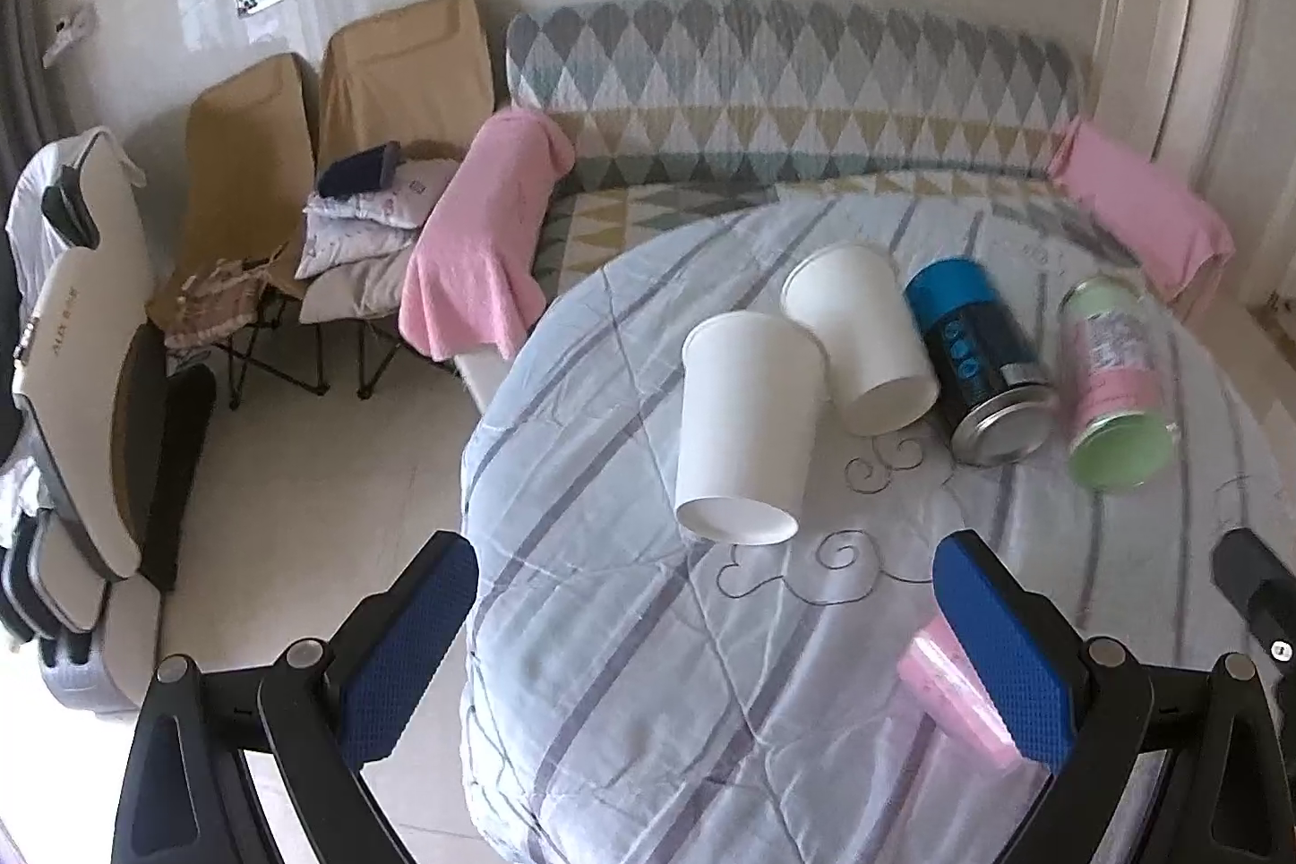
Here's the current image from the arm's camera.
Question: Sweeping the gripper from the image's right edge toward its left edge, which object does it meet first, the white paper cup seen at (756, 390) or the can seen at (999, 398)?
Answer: the can

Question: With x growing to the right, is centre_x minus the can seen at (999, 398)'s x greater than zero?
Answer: no

